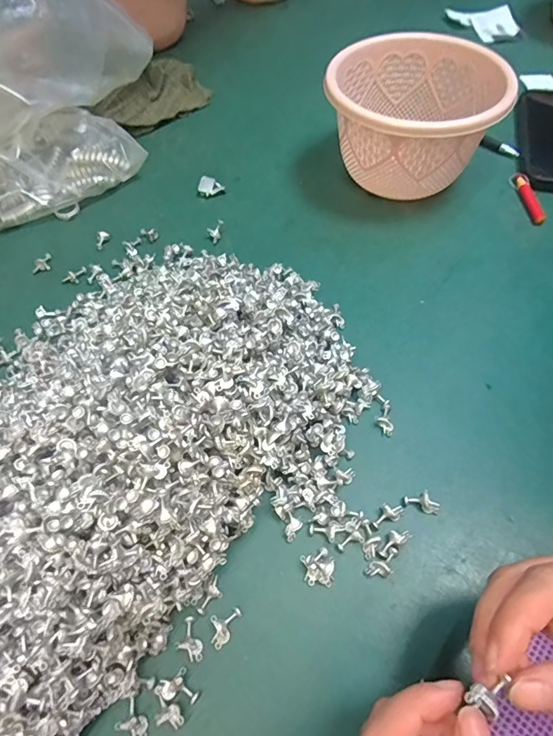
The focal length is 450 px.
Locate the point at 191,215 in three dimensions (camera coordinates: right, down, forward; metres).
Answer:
(-0.076, -0.137, 0.409)

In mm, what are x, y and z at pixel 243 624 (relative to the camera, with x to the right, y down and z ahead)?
(-17, 135, 239)

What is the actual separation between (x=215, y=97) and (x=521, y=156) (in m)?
0.328

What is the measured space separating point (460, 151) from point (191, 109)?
11.52 inches

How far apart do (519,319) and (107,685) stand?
1.131 ft

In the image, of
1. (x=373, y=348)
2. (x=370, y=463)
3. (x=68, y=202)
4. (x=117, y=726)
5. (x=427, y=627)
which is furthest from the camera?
(x=68, y=202)

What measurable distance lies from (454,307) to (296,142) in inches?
9.46

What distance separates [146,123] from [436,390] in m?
0.395

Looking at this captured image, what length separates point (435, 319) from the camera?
1.119 feet

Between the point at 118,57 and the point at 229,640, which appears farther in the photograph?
the point at 118,57

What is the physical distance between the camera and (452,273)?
1.195 ft

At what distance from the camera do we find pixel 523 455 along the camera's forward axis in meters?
0.286

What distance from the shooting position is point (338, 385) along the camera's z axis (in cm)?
29.2

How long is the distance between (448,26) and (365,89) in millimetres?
264

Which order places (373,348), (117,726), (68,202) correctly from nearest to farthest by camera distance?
(117,726) < (373,348) < (68,202)

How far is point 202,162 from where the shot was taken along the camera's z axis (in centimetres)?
45.2

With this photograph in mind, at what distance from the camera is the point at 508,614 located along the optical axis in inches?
6.61

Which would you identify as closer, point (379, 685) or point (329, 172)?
point (379, 685)

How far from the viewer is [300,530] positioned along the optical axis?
0.263 meters

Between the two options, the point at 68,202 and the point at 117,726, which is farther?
the point at 68,202

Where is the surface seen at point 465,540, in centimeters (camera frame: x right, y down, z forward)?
(10.8, 9.9, 25.9)

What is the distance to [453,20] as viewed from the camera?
574mm

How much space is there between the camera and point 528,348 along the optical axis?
32.7cm
